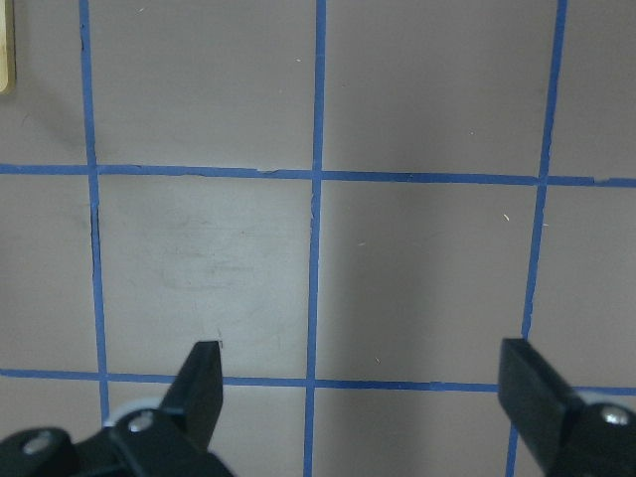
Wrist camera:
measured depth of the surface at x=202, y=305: 0.514 meters
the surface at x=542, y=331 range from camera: 0.517 meters
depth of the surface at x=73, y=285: 0.512 meters
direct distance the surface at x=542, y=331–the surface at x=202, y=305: 0.378 meters
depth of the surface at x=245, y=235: 0.501 meters
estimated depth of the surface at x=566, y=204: 0.493 meters
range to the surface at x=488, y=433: 0.538 meters
